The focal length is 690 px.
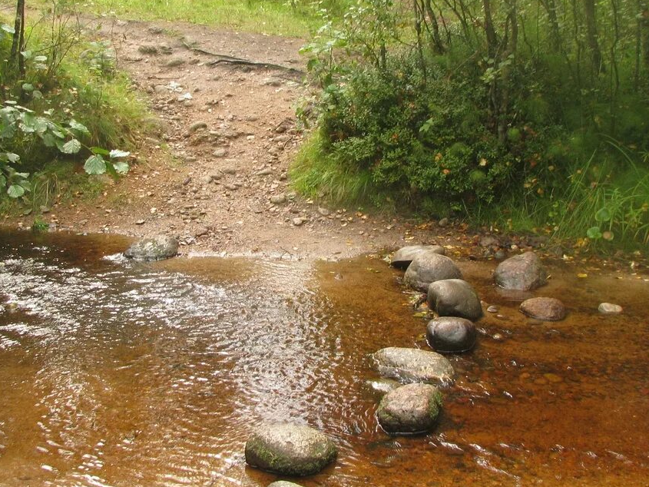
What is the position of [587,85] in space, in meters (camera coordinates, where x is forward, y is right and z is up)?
(8.17, 3.09, 1.86)

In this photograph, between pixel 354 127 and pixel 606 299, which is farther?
pixel 354 127

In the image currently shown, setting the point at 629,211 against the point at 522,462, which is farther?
the point at 629,211

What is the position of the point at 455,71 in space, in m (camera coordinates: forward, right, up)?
(8.55, 1.62, 2.14)

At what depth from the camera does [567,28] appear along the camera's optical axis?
835 centimetres

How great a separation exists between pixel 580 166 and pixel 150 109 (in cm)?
646

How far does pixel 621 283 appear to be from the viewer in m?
6.87

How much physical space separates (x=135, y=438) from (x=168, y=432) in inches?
8.1

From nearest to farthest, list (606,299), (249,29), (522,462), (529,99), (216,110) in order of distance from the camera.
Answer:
(522,462), (606,299), (529,99), (216,110), (249,29)

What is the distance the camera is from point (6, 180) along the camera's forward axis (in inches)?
159

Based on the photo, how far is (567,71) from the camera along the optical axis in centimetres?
828

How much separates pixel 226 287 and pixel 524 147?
384 cm

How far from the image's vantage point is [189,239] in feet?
27.0

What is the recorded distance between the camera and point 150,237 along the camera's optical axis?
796 centimetres

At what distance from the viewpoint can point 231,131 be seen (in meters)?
10.5

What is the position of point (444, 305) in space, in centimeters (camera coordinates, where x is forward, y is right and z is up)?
(599, 102, -52)

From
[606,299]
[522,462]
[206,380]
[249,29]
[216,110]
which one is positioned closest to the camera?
[522,462]

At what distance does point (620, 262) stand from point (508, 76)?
2.44 meters

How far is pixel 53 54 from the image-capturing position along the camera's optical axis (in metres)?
9.23

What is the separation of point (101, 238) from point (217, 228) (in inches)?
55.7

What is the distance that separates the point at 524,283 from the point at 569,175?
180cm

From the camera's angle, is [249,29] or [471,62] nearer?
[471,62]

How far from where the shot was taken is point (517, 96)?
8.13 meters
